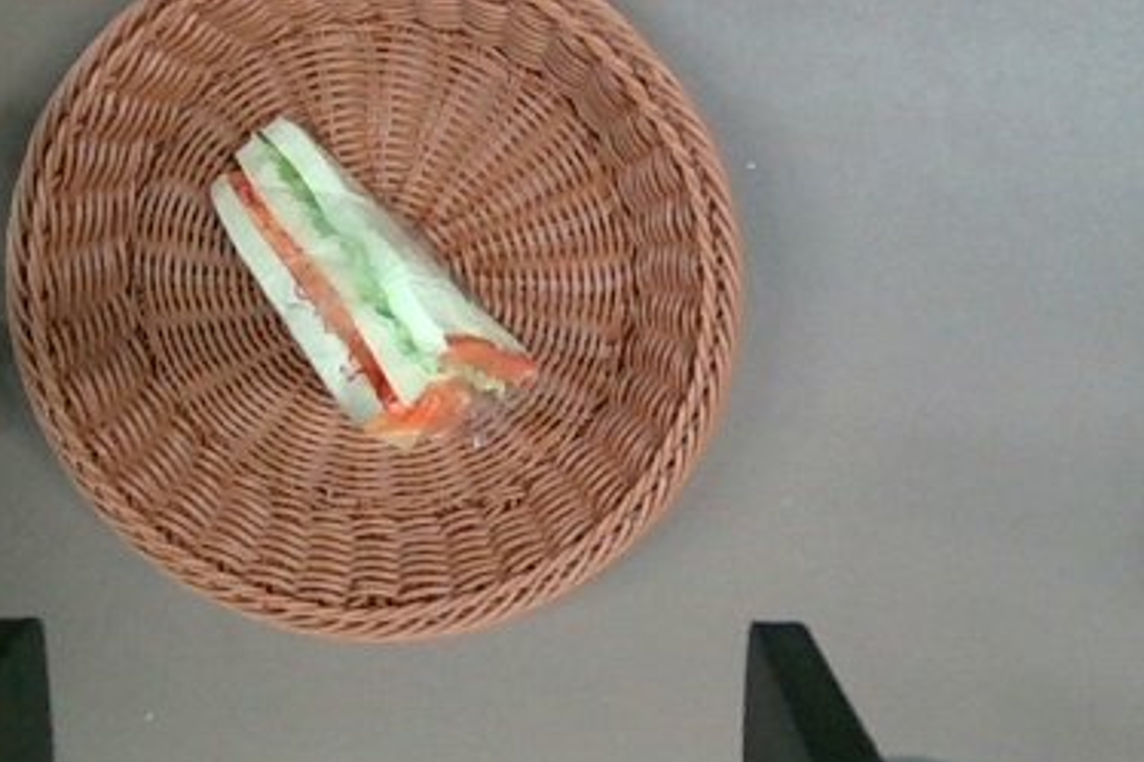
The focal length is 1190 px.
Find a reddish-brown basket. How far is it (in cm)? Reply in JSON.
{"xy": [469, 81], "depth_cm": 49.5}
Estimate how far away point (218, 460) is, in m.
0.526
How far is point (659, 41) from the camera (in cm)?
50.5
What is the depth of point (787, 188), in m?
0.516
